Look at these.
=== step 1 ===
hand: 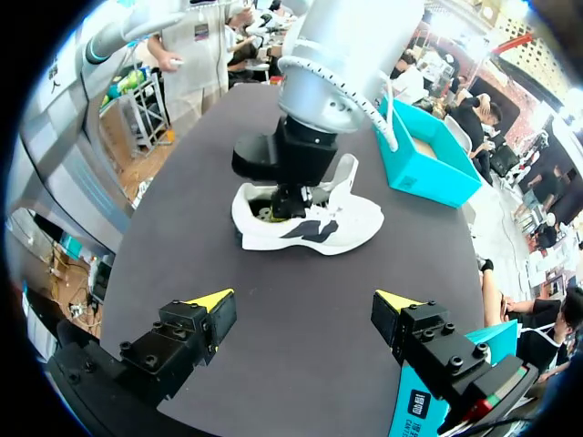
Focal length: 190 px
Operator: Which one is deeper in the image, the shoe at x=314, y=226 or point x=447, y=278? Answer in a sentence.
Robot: It would be point x=447, y=278.
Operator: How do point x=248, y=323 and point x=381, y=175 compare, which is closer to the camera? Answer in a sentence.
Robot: I'd say point x=248, y=323.
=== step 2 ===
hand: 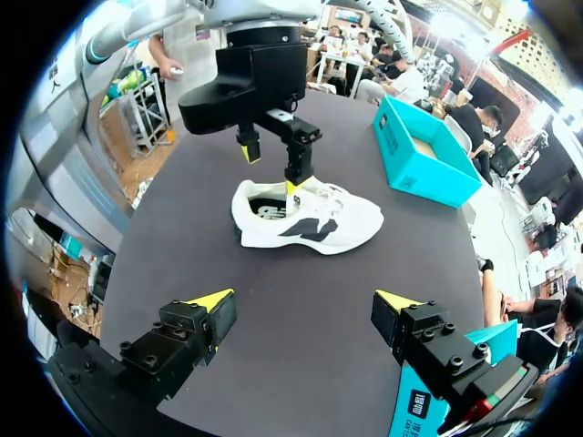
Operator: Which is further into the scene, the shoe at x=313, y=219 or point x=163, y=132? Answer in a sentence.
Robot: That's point x=163, y=132.
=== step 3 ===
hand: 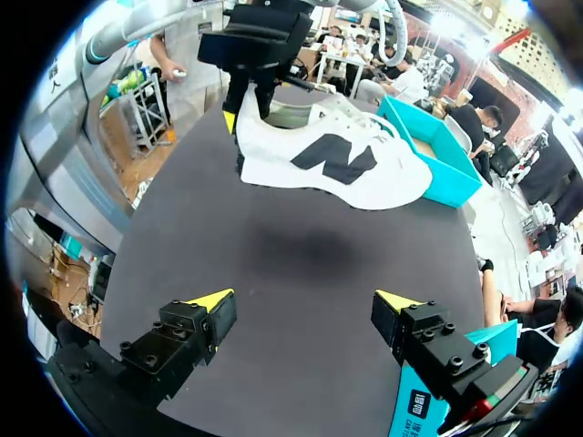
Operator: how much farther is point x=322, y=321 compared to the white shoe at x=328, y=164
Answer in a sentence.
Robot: The gap is 3.4 inches.
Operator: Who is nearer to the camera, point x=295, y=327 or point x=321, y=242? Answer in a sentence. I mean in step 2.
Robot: Point x=295, y=327 is closer.
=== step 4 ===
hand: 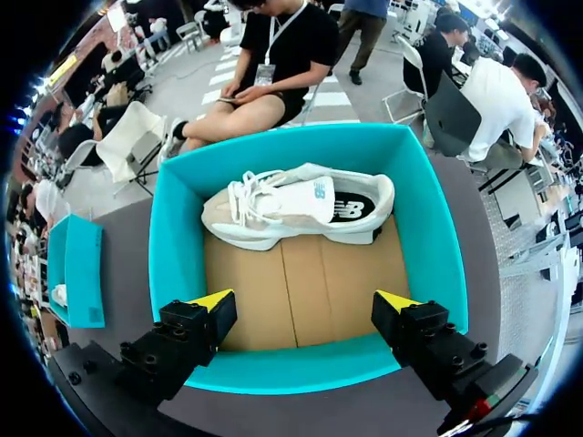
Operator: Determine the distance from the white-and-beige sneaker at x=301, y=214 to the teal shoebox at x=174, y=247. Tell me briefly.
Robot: 7.3 inches
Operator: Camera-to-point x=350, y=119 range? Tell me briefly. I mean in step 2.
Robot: Depth: 25.8 inches.
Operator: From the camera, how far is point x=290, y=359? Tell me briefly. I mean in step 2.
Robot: Looks like 10.2 inches.
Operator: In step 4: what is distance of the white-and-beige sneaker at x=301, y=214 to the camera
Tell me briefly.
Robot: Depth: 8.2 inches.
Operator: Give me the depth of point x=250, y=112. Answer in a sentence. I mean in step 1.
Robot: It's about 23.0 inches away.
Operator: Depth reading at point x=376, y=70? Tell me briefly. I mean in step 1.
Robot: 4.6 inches from the camera.
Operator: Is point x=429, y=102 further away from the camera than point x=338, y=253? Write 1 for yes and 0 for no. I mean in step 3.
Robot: 1
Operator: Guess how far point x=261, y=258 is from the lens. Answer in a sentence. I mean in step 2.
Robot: It's about 13.4 inches away.
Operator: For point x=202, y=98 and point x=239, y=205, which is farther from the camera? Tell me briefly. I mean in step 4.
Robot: Point x=202, y=98, by depth.
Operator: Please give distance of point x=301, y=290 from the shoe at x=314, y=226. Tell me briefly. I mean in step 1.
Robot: Just about 4.6 inches.
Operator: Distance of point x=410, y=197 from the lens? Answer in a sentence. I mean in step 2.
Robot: Point x=410, y=197 sits about 19.1 inches away.
